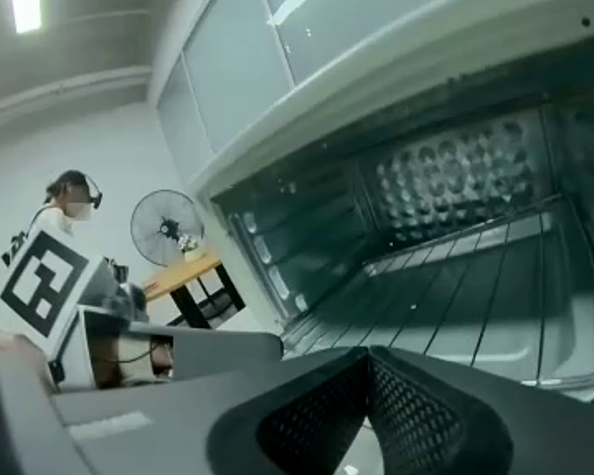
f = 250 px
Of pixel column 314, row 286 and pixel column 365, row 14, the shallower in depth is pixel column 314, row 286.
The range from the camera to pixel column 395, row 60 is 76 millimeters.
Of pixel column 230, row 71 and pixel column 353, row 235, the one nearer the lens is pixel column 353, row 235.
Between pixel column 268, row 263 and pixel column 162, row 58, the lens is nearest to pixel column 268, row 263.
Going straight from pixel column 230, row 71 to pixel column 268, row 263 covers 1585 millimeters.
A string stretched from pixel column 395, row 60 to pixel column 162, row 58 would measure 2920 millimeters.
